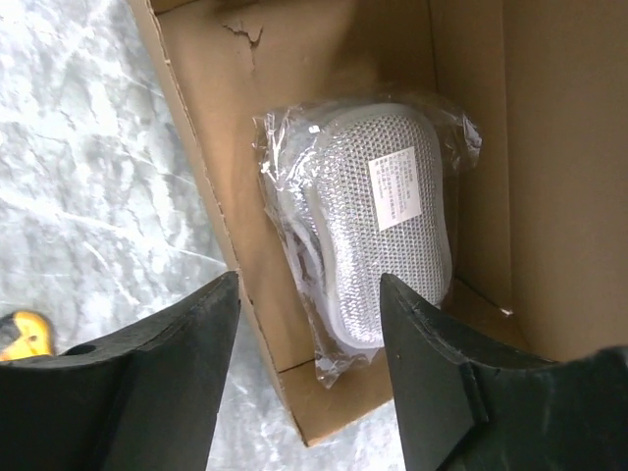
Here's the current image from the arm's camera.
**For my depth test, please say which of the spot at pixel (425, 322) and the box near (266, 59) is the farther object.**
the box near (266, 59)

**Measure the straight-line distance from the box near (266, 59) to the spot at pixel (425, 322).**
184 mm

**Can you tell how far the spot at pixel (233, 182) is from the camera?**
232 mm

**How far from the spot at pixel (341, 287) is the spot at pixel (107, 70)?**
162 mm

